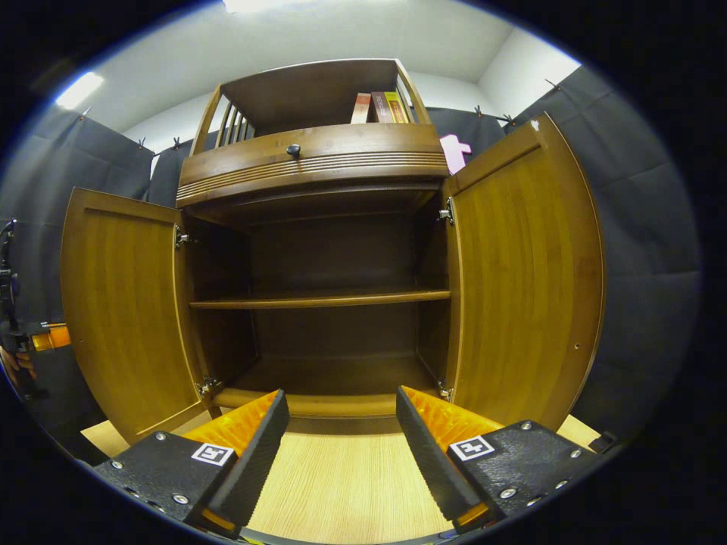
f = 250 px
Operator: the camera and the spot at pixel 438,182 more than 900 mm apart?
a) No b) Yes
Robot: a
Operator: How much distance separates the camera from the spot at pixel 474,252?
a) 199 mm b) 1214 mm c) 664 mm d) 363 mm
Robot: d
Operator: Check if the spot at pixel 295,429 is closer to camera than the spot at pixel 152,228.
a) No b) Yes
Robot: a
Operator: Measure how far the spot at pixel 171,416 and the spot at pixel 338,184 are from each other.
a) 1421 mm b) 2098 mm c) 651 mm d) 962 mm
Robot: c
